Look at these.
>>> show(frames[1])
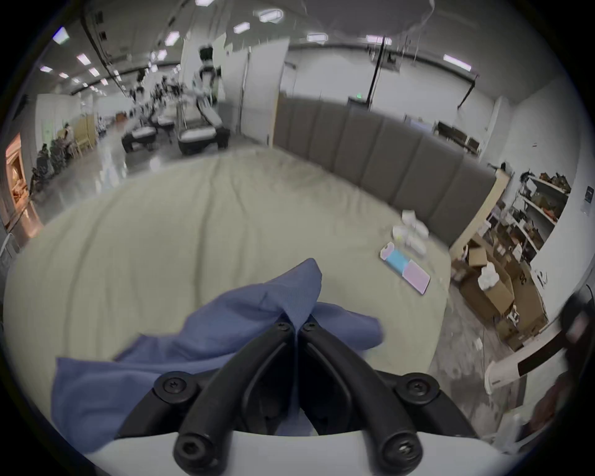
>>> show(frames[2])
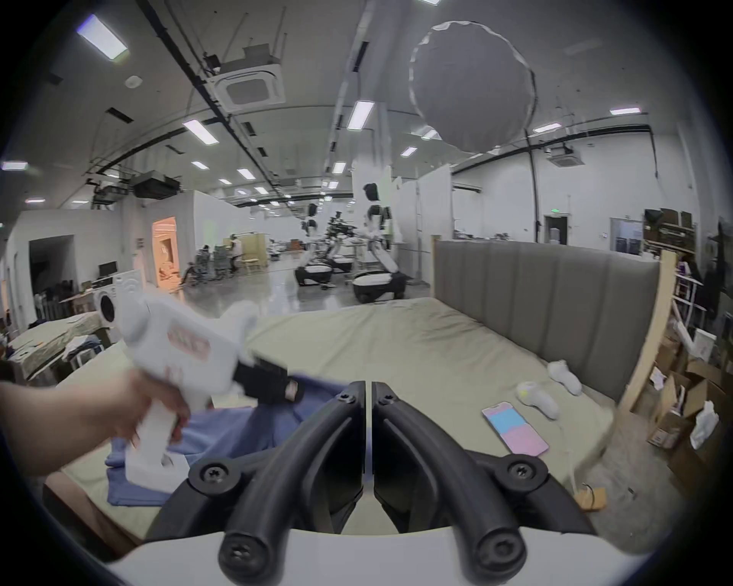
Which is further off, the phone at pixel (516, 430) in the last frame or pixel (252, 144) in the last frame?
Pixel (252, 144) in the last frame
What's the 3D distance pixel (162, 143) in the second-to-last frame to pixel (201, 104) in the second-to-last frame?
149.4 cm
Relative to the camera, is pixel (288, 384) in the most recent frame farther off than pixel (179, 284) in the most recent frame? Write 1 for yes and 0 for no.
0
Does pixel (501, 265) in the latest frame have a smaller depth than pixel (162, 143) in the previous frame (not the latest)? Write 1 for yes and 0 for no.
1
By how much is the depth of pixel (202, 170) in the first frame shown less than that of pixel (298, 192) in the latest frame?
775.9 cm
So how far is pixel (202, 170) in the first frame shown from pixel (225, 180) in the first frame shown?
15.3 cm
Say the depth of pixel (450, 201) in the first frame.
46.9 cm
